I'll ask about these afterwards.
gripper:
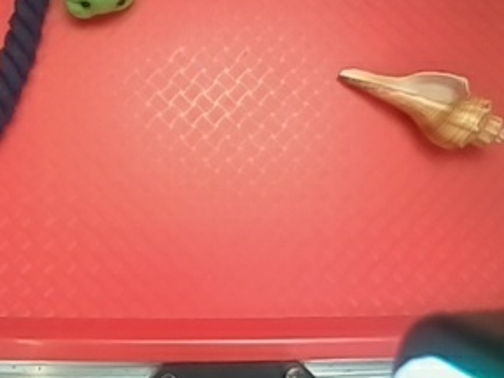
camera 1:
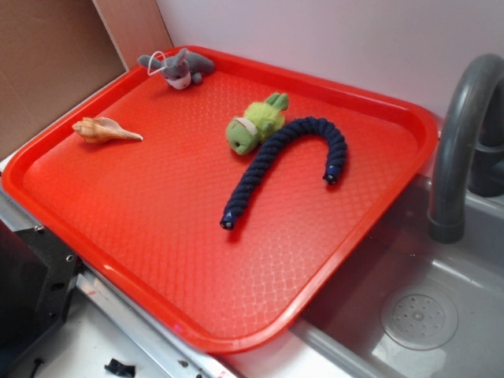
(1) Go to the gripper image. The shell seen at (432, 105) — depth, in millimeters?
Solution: Approximately 290mm
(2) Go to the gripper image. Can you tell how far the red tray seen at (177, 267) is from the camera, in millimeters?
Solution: Approximately 284mm
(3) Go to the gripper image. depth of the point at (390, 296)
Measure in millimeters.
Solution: Approximately 298mm
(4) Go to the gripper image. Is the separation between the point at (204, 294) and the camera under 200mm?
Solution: No
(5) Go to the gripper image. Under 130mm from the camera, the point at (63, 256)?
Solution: No
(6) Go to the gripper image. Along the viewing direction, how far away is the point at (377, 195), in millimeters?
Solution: Approximately 302mm
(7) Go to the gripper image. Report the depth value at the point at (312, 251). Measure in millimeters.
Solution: Approximately 294mm
